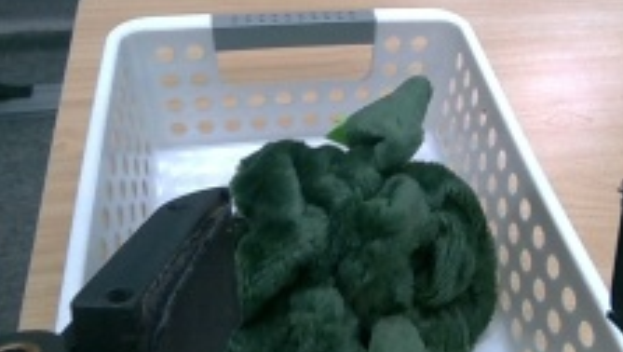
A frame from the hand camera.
**Question:** how far between pixel x=93, y=132 and the grey handle at x=294, y=26
No need to be exact.
**Answer:** 11 cm

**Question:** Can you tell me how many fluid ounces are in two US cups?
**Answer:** 16 fluid ounces

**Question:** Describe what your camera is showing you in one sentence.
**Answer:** A dark green, fuzzy item lies in a white perforated basket with a grey handle on a light wooden surface, with a black gripper part at the lower left.

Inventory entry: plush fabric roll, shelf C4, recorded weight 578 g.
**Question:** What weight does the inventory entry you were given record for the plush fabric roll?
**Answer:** The recorded weight is 578 g.

**Question:** Out of pixel x=93, y=132 and pixel x=222, y=99, which one is the farther away?
**Answer:** pixel x=222, y=99

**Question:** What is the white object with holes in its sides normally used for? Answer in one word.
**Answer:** Storage

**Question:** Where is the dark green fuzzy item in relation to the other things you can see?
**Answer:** The dark green fuzzy item is in the white basket.

